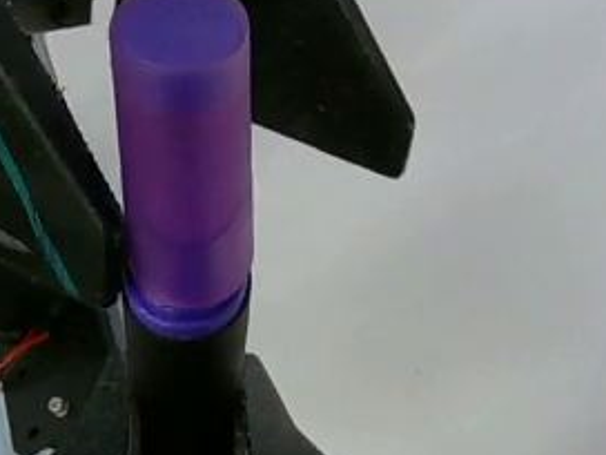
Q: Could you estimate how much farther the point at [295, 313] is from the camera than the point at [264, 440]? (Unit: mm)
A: 333 mm
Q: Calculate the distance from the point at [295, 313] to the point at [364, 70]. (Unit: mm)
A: 283 mm
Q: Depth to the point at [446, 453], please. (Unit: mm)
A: 367 mm
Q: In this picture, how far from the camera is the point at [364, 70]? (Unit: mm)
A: 162 mm
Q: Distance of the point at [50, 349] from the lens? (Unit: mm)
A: 473 mm
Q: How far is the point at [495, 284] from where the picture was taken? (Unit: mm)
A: 401 mm
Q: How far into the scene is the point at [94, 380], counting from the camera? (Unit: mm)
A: 449 mm
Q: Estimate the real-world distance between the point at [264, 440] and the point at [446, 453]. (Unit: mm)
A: 279 mm
